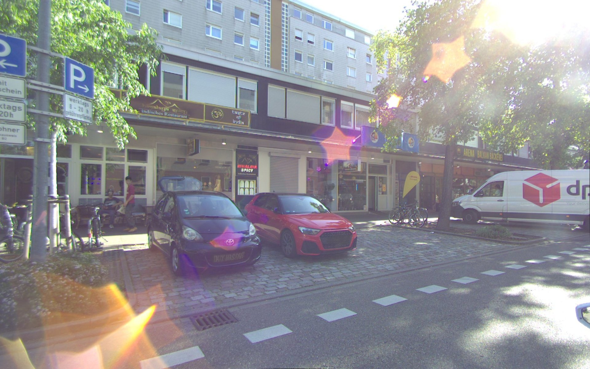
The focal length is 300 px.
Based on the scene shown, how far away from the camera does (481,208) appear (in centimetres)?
1451

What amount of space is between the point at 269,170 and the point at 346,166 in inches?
175

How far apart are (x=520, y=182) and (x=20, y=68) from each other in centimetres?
1688

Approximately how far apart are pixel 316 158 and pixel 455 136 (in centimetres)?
856

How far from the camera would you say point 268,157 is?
49.6ft

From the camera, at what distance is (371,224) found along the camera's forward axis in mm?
12635

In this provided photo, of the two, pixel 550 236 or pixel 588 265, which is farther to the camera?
pixel 550 236

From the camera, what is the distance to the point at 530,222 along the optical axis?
48.6 feet

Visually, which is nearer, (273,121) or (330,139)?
(273,121)

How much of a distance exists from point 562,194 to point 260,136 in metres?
13.1

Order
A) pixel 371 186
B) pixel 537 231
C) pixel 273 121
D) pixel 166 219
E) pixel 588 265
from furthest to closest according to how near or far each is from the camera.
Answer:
1. pixel 371 186
2. pixel 273 121
3. pixel 537 231
4. pixel 588 265
5. pixel 166 219

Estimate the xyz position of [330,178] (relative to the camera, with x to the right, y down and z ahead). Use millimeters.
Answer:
(1949, -483, 17667)

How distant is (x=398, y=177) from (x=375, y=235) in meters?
12.3

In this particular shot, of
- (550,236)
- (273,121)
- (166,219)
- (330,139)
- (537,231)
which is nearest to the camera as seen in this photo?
(166,219)

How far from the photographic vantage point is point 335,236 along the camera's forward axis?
6741 mm

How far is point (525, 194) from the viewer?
13.6 metres

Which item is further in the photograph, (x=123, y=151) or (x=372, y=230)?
(x=123, y=151)

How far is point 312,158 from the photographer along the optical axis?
18805 mm

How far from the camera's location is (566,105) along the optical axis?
47.8 feet

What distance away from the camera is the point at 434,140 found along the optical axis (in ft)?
74.9

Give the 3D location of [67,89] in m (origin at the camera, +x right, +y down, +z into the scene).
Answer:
(-2.94, -1.19, 3.87)

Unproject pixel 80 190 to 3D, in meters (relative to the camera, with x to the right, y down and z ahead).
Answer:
(-7.93, 0.13, 11.05)

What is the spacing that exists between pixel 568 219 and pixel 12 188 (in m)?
22.0
